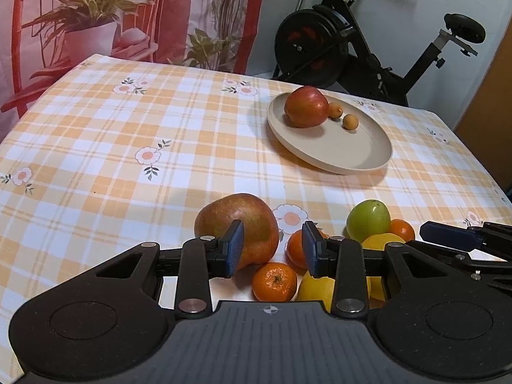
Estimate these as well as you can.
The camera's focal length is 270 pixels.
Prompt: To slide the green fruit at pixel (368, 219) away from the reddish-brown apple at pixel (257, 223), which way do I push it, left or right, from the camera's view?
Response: right

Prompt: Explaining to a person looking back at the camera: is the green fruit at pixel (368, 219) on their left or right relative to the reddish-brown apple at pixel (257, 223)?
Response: left

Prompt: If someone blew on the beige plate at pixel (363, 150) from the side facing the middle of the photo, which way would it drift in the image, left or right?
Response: right

